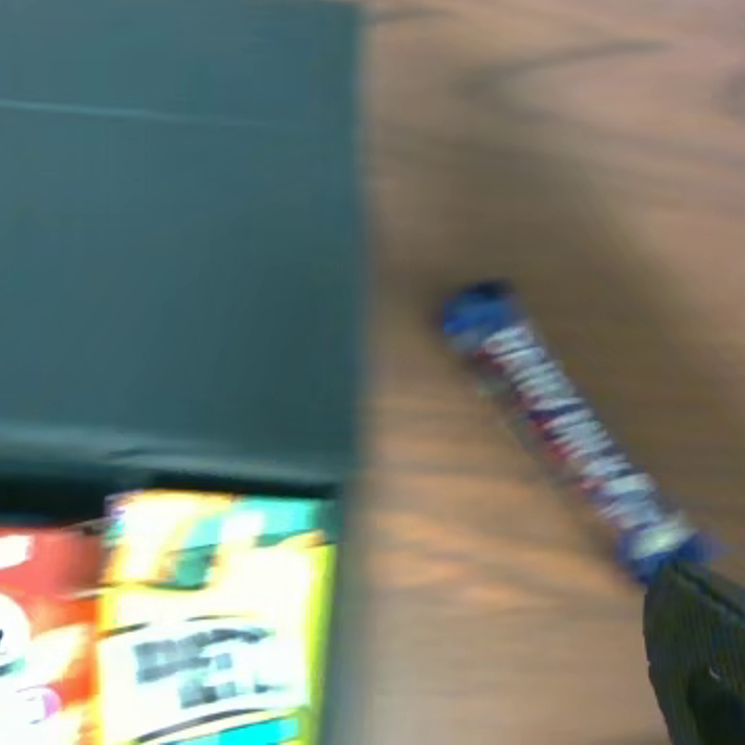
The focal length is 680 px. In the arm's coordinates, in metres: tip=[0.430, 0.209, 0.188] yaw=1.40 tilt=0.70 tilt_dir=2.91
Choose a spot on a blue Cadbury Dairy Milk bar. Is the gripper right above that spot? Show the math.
Blue Cadbury Dairy Milk bar: at (488, 329)
Spot straight below the gripper: (281, 576)
Gap right in the image ≈ 0.085 m
Gap up in the image ≈ 0.100 m
Image right, in the arm's axes = (cos(yaw), sin(yaw)) = (cos(1.40), sin(1.40)) = (0.170, 0.985)
Image up, in the arm's axes = (-sin(yaw), cos(yaw)) = (-0.985, 0.170)
Move = gap right × image right + gap up × image up = 0.085 × (0.170, 0.985) + 0.100 × (-0.985, 0.170) = (-0.084, 0.101) m
New position = tip + move = (0.430, 0.209) + (-0.084, 0.101) = (0.346, 0.310) m
Length of the move = √((-0.084)² + 0.101²) = 0.131 m
Lined up (within 0.02 m)? 0.131 ≥ 0.02, so no
